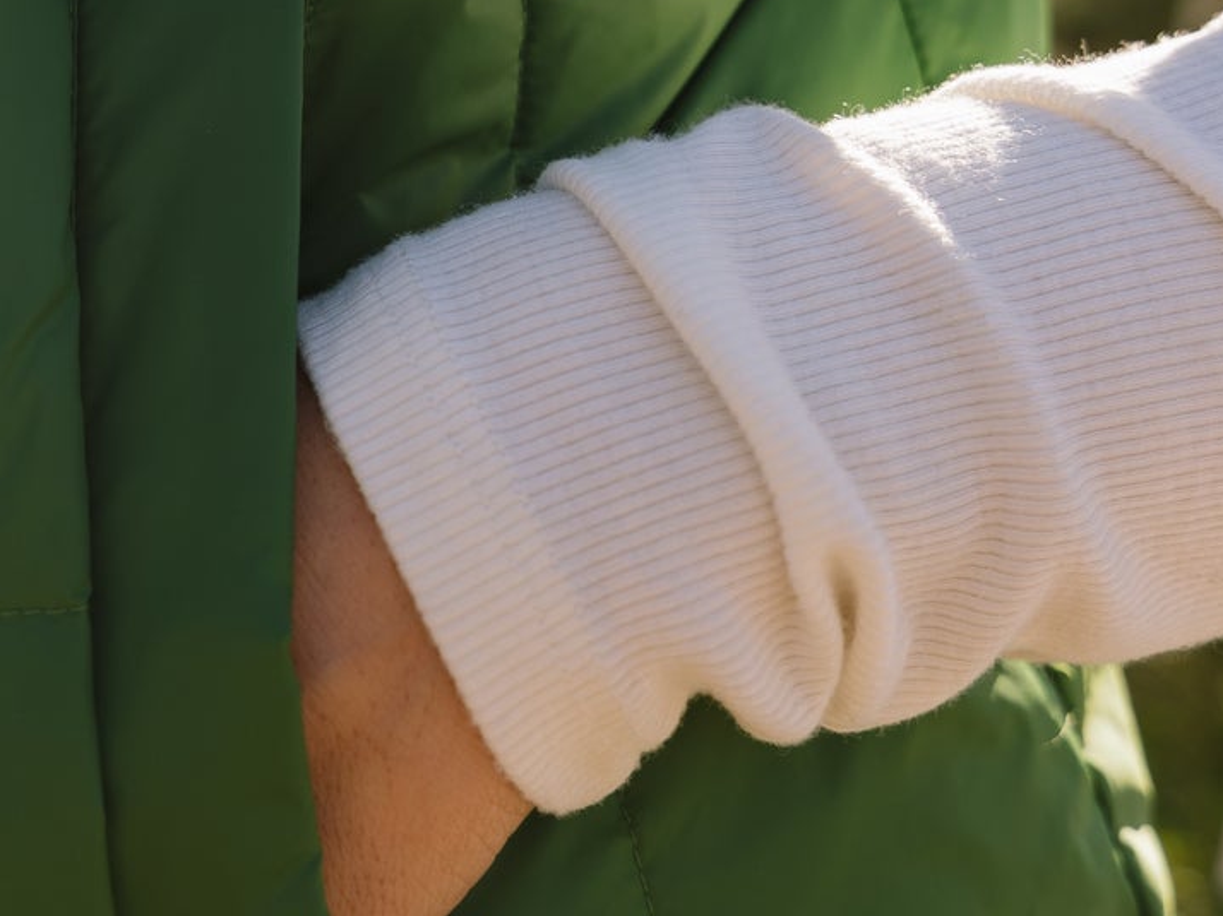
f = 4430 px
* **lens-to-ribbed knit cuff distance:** 24 inches.
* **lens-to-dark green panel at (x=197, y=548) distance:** 24 inches.
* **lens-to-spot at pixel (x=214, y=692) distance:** 24 inches.
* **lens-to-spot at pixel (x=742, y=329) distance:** 24 inches.
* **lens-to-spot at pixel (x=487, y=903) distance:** 26 inches.
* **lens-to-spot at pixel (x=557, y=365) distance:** 25 inches.
